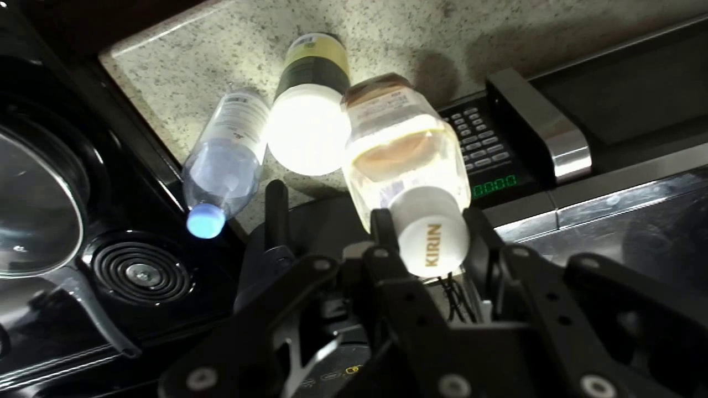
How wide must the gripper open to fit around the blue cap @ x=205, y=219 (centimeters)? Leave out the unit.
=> 3.2
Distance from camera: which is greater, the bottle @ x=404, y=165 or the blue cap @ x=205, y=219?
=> blue cap
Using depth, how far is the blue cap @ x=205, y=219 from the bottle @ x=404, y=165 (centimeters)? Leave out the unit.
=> 24.6
